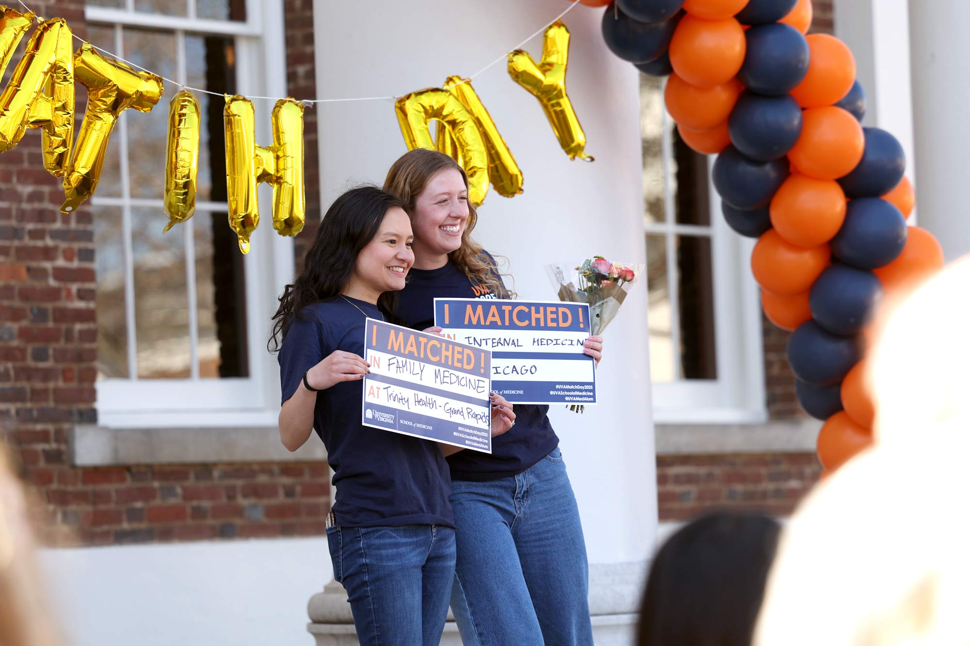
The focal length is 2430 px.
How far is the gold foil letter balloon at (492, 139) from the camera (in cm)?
713.7
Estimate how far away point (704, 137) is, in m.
7.867
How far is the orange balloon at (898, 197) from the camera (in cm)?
800.0
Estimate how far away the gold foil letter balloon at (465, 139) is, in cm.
706.2
